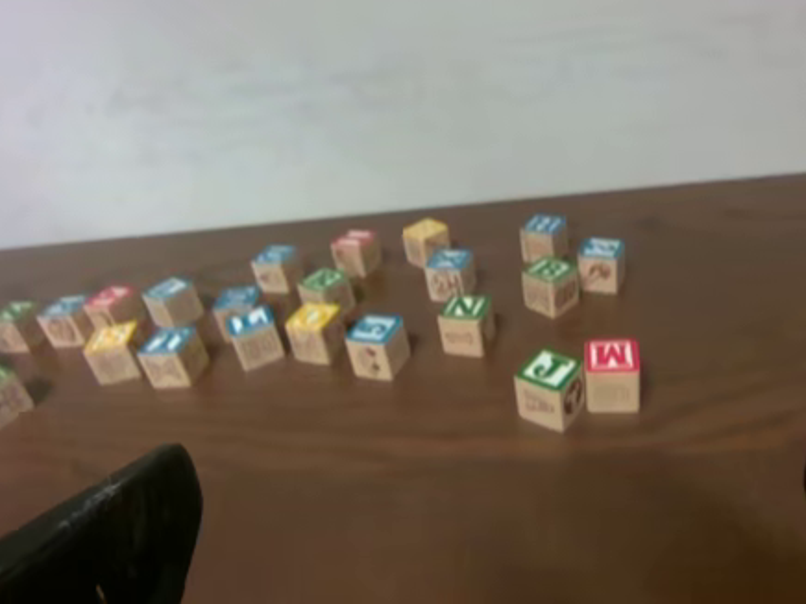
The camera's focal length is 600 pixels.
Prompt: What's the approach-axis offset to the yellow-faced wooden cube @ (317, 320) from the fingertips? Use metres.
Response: ~0.288m

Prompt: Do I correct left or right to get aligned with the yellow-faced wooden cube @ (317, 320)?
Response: left

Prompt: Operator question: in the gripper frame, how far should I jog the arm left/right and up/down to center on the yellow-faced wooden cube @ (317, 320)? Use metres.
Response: left 0.118m; down 0.133m

